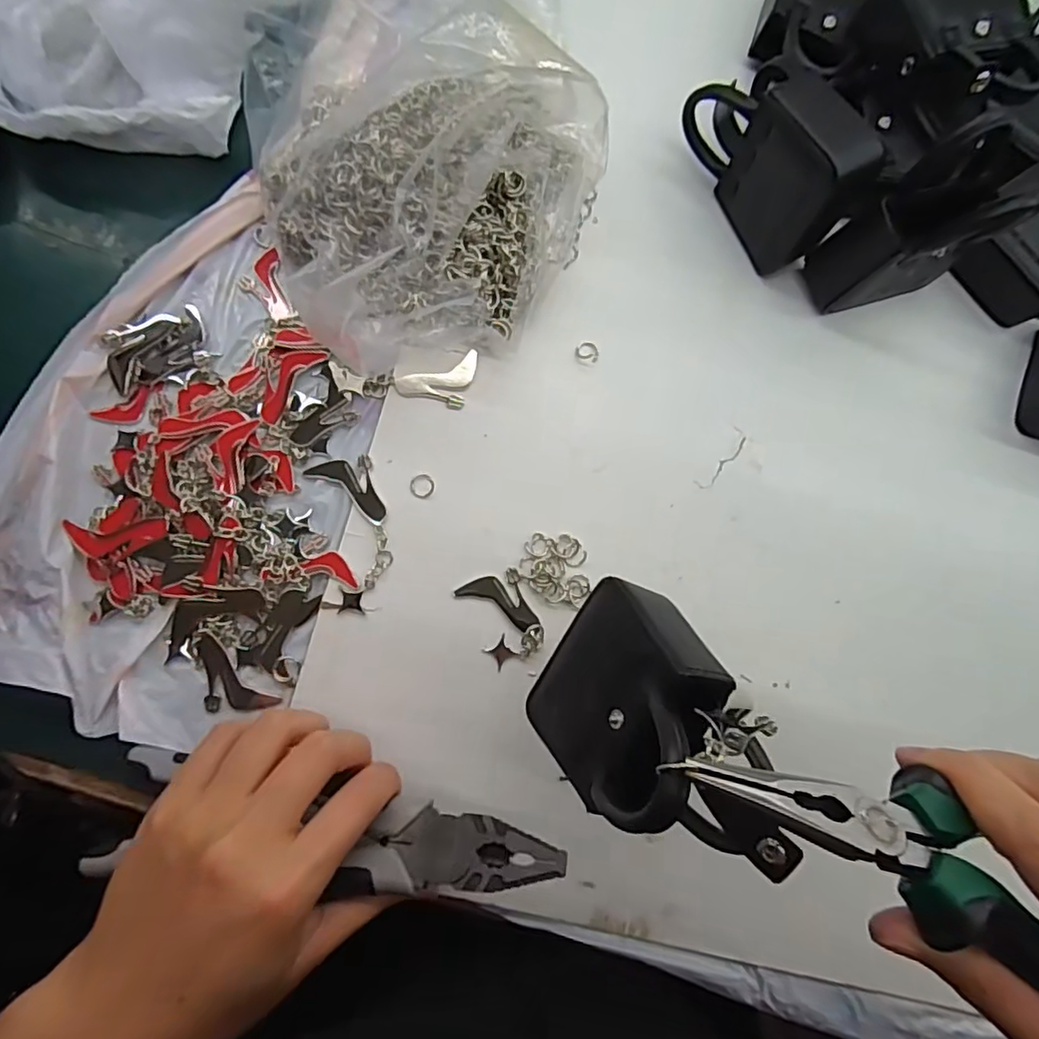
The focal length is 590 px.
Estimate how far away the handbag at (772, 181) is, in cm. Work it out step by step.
Edge pixels: (711, 84), (805, 255)
Real span: about 10.4 cm
Apparent span = sqrt((805 - 711)^2 + (255 - 84)^2) = 195 px
Distance = focal length * real span / apparent span = 590 * 10.4 / 195 = 31.5 cm
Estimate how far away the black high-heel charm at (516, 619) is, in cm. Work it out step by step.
Edge pixels: (479, 577), (525, 660)
Real span: about 4.8 cm
Apparent span = sqrt((525 - 479)^2 + (660 - 577)^2) = 95 px
Distance = focal length * real span / apparent span = 590 * 4.8 / 95 = 29.8 cm
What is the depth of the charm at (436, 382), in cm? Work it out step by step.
Edge pixels: (393, 387), (478, 357)
Real span: about 4.8 cm
Apparent span = sqrt((478 - 393)^2 + (387 - 357)^2) = 90 px
Distance = focal length * real span / apparent span = 590 * 4.8 / 90 = 31.5 cm
